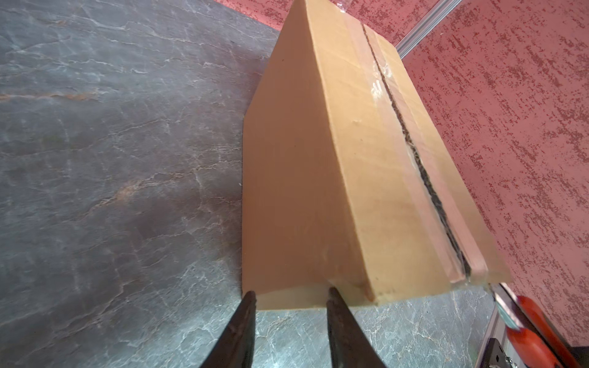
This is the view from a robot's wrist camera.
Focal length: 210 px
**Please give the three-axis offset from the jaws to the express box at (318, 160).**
1.5 cm to the right; 4.8 cm up; 4.3 cm forward

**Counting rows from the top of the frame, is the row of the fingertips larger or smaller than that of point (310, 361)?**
smaller

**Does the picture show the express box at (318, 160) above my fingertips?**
yes

